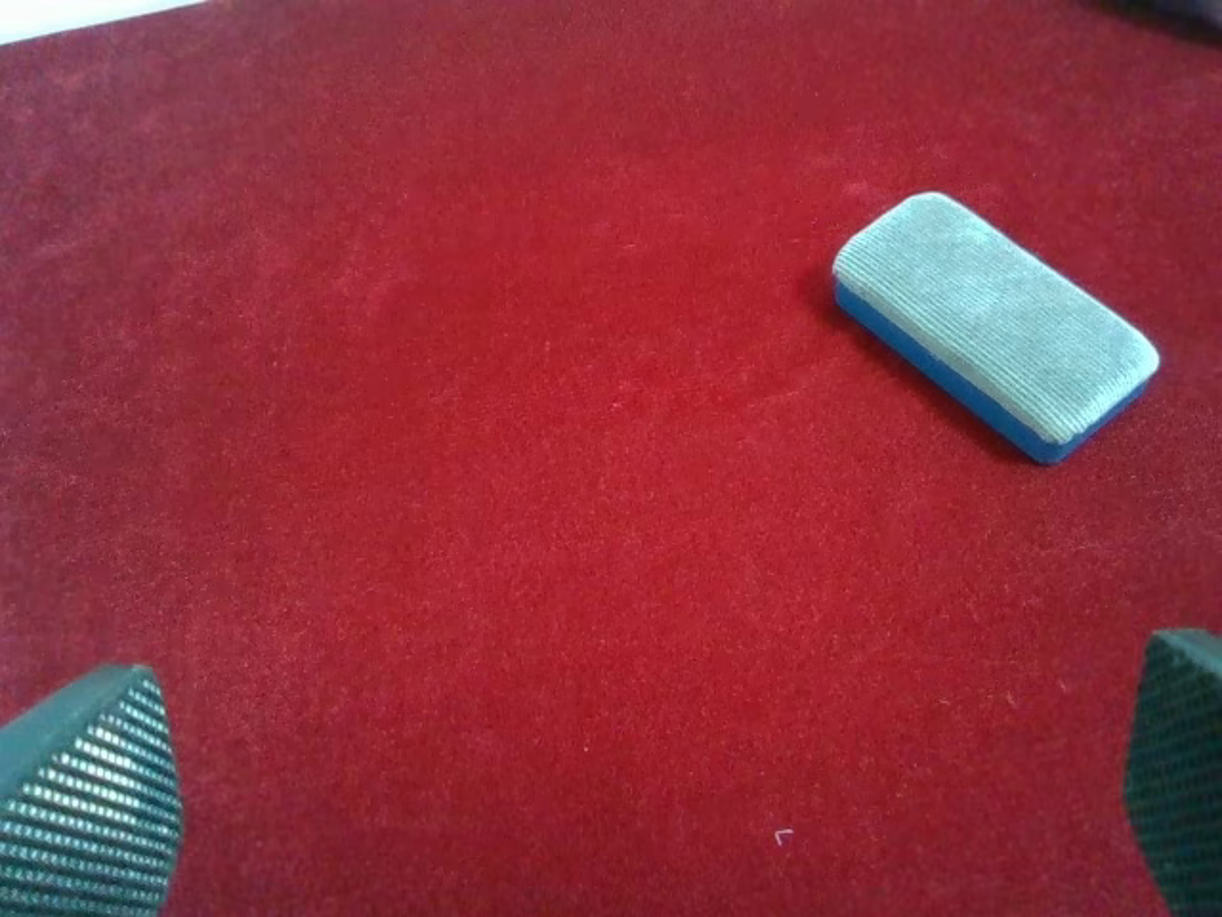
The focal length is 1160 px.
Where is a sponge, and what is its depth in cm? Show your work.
Location: (995, 319)
Endpoints: (869, 225), (1112, 416)
Apparent size = sqrt((1112 - 869)^2 + (416 - 225)^2) = 309 px
Physical size: about 11.3 cm
Distance = focal length * physical size / apparent size = 1160 * 11.3 / 309 = 42.4 cm
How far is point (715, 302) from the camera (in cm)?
46.2
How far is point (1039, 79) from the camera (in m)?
0.51
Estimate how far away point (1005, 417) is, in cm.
40.2
